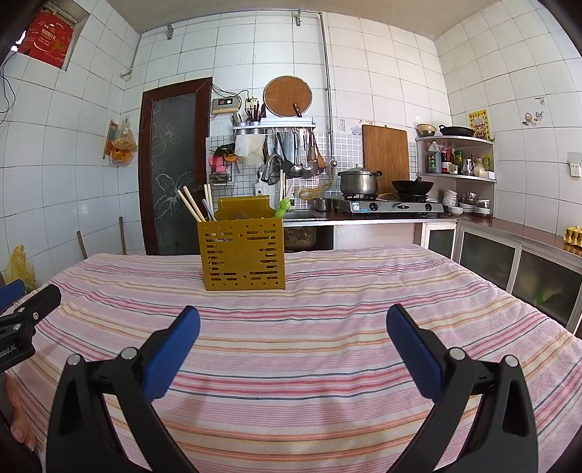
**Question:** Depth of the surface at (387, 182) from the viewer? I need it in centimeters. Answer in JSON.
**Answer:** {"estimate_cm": 172.1}

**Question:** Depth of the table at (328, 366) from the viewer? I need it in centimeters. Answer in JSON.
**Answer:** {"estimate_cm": 20.8}

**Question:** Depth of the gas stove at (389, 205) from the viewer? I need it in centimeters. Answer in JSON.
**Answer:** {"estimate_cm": 126.2}

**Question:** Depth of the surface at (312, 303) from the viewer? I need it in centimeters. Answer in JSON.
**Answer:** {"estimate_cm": 34.1}

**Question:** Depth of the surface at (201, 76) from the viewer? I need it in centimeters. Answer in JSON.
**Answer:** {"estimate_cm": 143.2}

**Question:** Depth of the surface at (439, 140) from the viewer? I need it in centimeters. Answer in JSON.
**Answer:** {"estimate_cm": 154.8}

